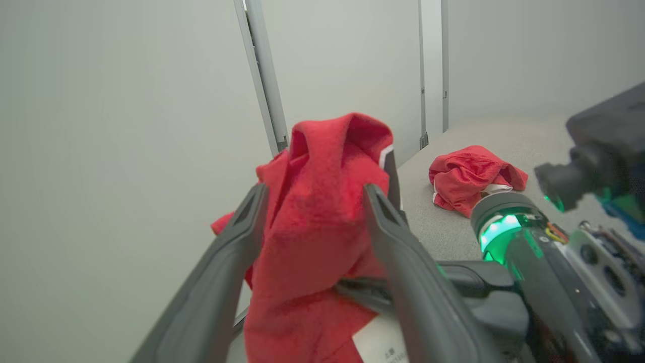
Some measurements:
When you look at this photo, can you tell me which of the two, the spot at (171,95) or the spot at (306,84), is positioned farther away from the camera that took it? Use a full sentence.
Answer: Checking the spot at (171,95) against the spot at (306,84), the farther from the camera turns out to be the spot at (306,84).
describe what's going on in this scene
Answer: a gripper is up close to a bunched-up piece of fabric, seemingly holding it. another crumpled cloth lies on a pale table behind it, next to some robot arm hardware with a glowing light. plain light-coloured panels fill the background.
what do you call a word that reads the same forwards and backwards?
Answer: it's called a palindrome.
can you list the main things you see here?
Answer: red cloths, gripper fingers, robot arm parts, pale table, light walls
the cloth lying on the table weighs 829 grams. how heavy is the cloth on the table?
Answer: 829 grams
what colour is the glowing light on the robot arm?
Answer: green
